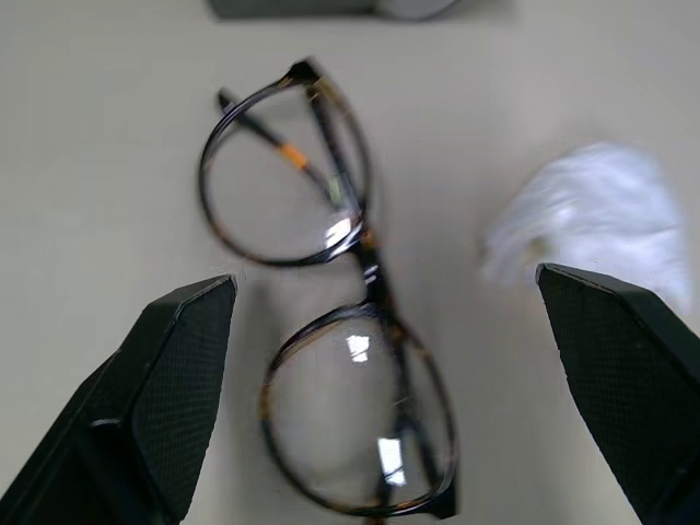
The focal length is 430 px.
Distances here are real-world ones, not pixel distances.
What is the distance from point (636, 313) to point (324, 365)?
0.08 m

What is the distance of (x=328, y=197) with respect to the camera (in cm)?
14.2

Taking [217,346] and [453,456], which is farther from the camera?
[453,456]

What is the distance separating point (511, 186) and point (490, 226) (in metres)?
0.02

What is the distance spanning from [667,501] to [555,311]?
0.04m

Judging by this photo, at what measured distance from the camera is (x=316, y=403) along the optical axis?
12.5 centimetres

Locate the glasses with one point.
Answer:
[373, 278]

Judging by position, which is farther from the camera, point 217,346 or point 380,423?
point 380,423

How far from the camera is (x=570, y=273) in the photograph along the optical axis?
0.291ft

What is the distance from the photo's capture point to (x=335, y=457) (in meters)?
0.12

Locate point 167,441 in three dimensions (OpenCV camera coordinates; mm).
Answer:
(-27, 27, 63)

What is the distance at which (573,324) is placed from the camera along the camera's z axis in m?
0.09

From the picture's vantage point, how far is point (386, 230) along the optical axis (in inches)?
5.73

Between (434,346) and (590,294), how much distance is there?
6.7cm

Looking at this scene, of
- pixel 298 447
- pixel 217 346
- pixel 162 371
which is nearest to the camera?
pixel 162 371

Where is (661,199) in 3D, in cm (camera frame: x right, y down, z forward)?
(12.0, -2.3, 16.4)

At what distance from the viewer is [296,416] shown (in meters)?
0.12

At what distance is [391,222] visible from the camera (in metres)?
0.15
